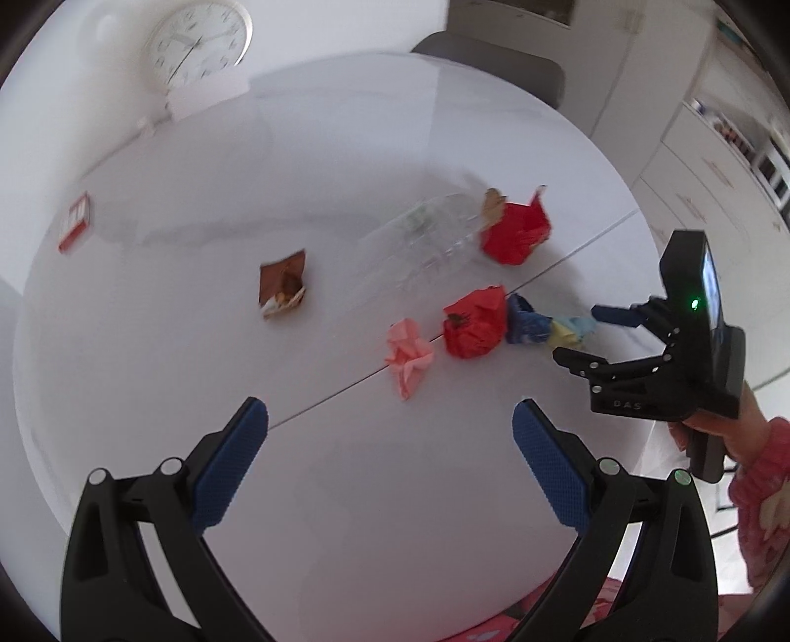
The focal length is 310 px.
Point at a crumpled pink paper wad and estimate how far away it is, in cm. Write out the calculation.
Position in the image: (407, 356)
Endpoints: (396, 323), (420, 380)
Size in the image = √((420 - 396)² + (380 - 323)²) = 62 px
True size ≈ 4.9 cm
Distance from the camera = focal length × true size / size in the image = 310 × 4.9 / 62 = 24.5 cm
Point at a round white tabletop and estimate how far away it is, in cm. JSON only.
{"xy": [345, 518], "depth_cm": 19.1}
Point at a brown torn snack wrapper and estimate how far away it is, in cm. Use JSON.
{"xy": [282, 286], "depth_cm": 25.3}
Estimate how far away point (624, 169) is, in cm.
125.3
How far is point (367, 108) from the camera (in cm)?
43.2
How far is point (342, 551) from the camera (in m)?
0.18
